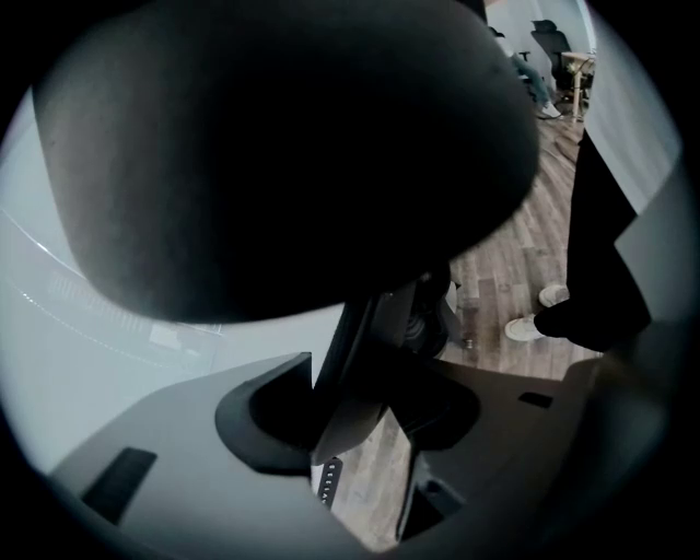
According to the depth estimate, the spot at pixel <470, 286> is 35 in from the camera.
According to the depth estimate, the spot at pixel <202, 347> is 19 in from the camera.
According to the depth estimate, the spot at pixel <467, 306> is 34 in from the camera.
